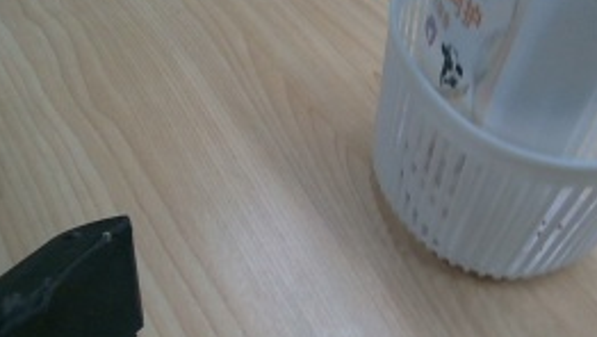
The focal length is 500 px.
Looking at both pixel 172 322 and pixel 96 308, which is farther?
pixel 172 322

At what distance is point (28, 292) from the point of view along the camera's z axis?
0.06m

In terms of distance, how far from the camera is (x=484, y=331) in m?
0.21

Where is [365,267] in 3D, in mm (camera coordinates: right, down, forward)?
(32, 47, 232)

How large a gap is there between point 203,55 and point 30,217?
0.15 metres

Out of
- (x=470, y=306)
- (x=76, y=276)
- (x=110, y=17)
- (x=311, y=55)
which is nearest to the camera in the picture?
(x=76, y=276)

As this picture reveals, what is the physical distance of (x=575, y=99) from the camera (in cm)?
15.2

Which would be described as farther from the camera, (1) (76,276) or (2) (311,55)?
(2) (311,55)

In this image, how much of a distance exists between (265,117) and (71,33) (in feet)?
0.57

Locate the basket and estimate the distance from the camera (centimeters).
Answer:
(493,203), 17.9 centimeters

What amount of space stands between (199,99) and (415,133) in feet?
0.56

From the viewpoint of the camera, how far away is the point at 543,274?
0.21 meters

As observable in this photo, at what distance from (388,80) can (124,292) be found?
0.16 m

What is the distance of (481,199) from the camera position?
0.18 metres

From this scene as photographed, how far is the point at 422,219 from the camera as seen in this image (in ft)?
0.72

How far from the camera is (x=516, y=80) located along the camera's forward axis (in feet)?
0.50

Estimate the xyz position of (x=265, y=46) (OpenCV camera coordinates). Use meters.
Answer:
(-0.022, -0.085, 0.357)

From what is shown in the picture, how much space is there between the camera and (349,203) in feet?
0.85
